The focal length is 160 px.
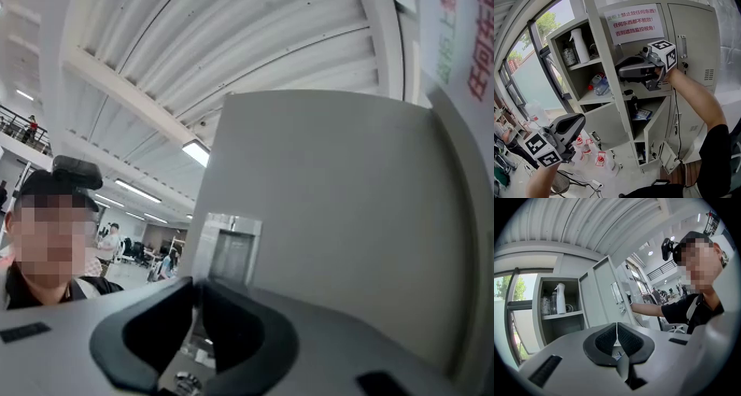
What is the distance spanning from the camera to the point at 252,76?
3.727 feet

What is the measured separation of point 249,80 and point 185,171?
185.2 cm

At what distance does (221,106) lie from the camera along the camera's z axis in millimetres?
1417

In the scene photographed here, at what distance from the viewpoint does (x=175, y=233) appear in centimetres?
401.2

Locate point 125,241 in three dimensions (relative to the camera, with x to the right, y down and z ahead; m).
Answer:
(-3.075, 1.151, 3.352)

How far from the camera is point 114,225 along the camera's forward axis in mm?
3203

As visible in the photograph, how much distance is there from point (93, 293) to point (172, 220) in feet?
13.063

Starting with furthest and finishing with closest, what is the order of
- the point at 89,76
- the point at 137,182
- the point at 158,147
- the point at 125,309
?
1. the point at 137,182
2. the point at 158,147
3. the point at 89,76
4. the point at 125,309

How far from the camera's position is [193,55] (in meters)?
0.959

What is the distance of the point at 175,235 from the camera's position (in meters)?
3.987

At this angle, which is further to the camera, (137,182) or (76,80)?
(137,182)

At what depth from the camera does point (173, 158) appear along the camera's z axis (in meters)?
2.270

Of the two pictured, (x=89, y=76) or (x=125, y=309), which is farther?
(x=89, y=76)

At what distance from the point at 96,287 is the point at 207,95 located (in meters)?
1.575

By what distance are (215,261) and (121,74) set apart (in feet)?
6.118

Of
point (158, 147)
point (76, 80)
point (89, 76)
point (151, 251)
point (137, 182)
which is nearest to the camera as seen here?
point (89, 76)

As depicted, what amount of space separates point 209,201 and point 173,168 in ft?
8.974

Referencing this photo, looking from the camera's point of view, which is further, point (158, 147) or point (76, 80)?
point (158, 147)

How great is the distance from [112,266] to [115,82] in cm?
453.2

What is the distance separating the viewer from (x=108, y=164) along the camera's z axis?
2.320 metres

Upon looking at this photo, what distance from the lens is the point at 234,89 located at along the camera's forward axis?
4.117 feet

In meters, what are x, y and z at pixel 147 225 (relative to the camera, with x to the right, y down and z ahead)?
(-2.811, 0.796, 4.013)

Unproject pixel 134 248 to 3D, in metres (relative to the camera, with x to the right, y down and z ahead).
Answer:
(-2.923, 1.385, 3.507)
